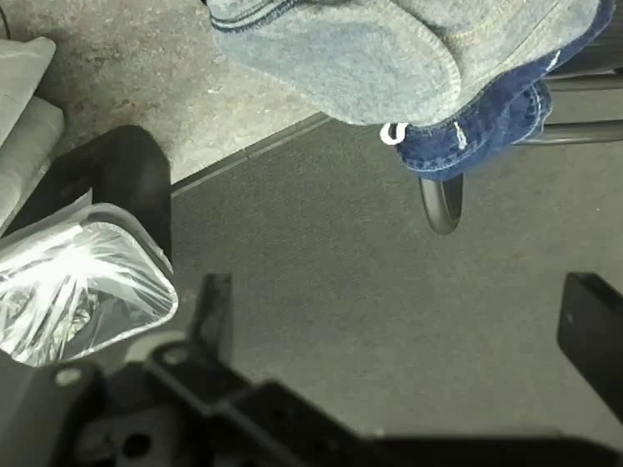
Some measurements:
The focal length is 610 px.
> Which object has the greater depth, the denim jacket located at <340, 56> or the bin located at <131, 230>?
I think the bin.
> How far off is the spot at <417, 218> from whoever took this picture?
Close to 180 cm.
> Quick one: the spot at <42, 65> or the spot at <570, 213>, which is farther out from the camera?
My answer is the spot at <570, 213>.
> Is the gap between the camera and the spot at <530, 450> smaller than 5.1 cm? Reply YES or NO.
NO.
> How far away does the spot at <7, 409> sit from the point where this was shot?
Depth: 208 cm.
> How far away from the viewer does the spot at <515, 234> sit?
It's roughly 188 cm from the lens.
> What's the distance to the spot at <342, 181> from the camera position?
170 cm.
